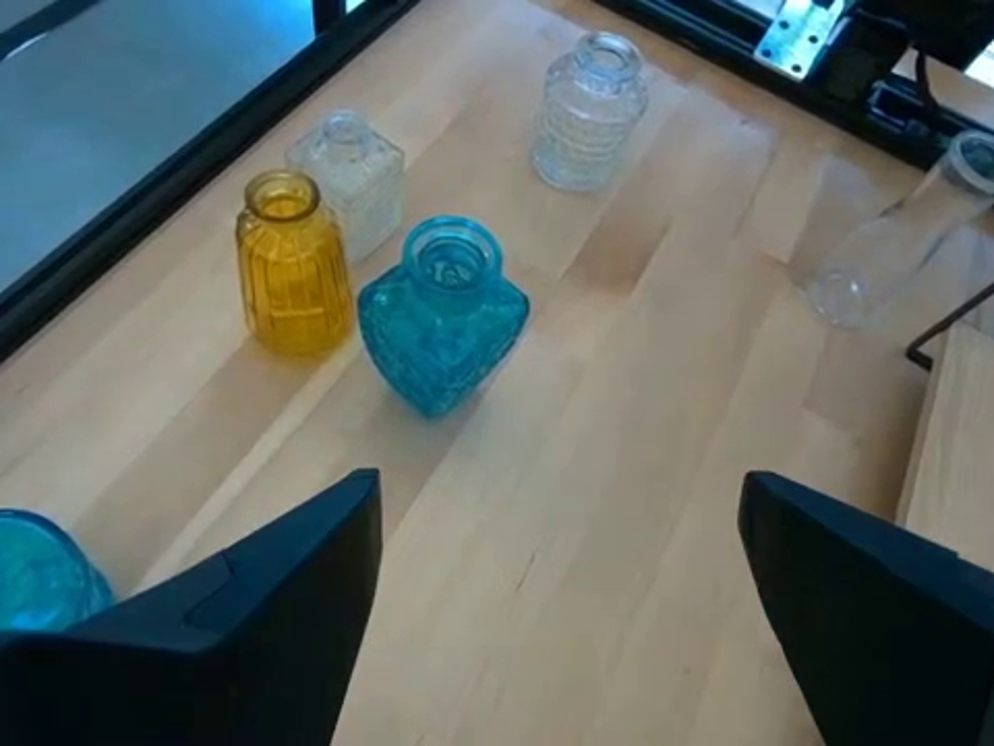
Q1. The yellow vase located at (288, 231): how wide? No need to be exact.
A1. 5 centimetres.

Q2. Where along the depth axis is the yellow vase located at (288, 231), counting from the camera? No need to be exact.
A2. 34 centimetres.

